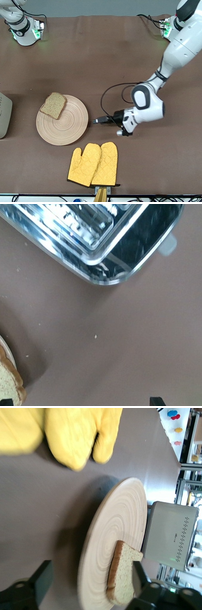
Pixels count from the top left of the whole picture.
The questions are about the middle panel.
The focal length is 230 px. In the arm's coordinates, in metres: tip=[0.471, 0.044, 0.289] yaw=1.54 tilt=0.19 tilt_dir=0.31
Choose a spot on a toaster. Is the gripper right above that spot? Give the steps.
Toaster: at (84, 216)
Going straight down, the gripper lands at: (79, 305)
Error right in the image: about 0.012 m
Error up in the image: about 0.145 m
Image right, in the arm's axes = (cos(yaw), sin(yaw)) = (cos(1.54), sin(1.54)) = (0.031, 1.000)
Image up, in the arm's axes = (-sin(yaw), cos(yaw)) = (-1.000, 0.031)
Move = error right * image right + error up * image up = 0.012 * (0.031, 1.000) + 0.145 * (-1.000, 0.031) = (-0.145, 0.016) m
New position = tip + move = (0.471, 0.044) + (-0.145, 0.016) = (0.326, 0.060) m
Distance to move = sqrt((-0.145)^2 + 0.016^2) = 0.146 m
Lined up (within 0.02 m)? 0.146 >= 0.02, so no
